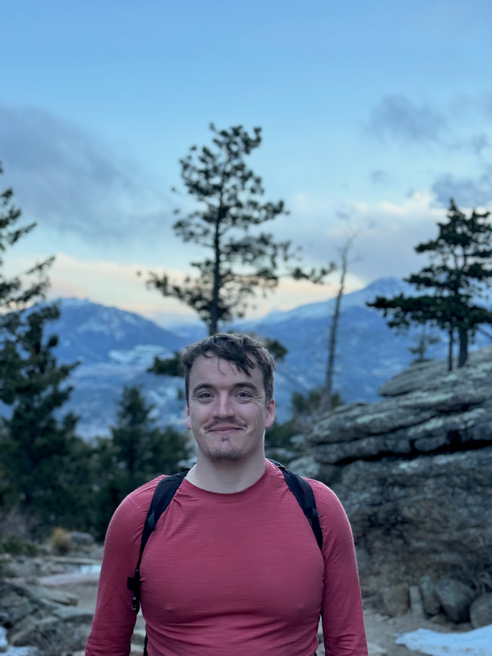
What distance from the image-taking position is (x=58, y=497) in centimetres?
2878

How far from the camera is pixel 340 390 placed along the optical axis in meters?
37.8

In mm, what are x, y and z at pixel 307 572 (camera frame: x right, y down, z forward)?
(272, 1087, 2533)

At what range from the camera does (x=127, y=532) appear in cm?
260

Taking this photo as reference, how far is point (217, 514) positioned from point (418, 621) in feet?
25.9

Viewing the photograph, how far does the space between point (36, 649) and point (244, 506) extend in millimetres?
5968

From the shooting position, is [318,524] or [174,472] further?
[174,472]

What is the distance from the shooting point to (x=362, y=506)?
10.1 meters

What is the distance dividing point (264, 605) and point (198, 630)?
312 mm

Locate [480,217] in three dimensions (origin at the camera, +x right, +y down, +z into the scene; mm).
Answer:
(5909, -2781, 14398)

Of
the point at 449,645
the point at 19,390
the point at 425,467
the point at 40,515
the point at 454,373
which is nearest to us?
the point at 449,645

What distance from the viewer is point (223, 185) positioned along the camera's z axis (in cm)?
2306

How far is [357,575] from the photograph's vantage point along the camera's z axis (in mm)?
2734

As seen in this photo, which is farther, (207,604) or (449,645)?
(449,645)

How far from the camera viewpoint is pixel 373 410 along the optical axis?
11.4 meters

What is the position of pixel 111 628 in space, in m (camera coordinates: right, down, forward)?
(-0.64, 1.42, 2.69)

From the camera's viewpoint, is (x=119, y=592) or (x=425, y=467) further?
(x=425, y=467)

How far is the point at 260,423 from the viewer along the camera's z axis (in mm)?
2711

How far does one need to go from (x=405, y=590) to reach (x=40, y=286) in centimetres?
1145

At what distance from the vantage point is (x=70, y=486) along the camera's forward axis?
29312mm

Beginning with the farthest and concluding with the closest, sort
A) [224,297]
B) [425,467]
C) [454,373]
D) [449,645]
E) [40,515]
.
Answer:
[40,515] → [224,297] → [454,373] → [425,467] → [449,645]

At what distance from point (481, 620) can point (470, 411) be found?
3287 mm

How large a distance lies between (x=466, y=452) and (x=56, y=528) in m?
18.9
